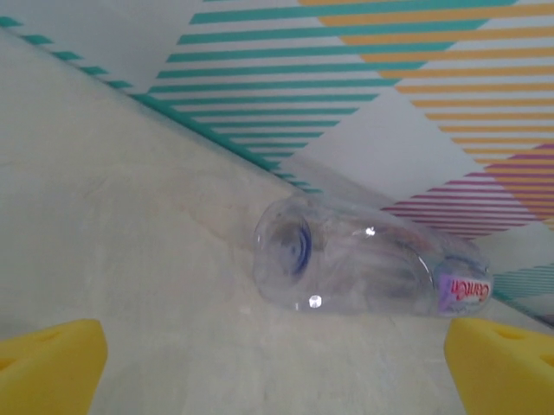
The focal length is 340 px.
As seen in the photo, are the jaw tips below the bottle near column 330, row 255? yes
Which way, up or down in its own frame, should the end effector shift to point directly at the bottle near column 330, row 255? down
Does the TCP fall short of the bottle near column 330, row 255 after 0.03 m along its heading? yes
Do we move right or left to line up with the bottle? right
